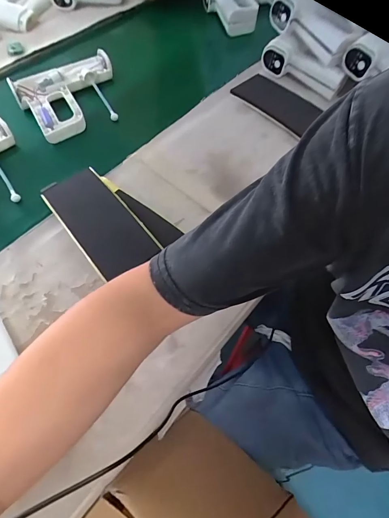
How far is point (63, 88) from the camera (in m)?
0.642
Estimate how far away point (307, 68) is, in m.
0.660
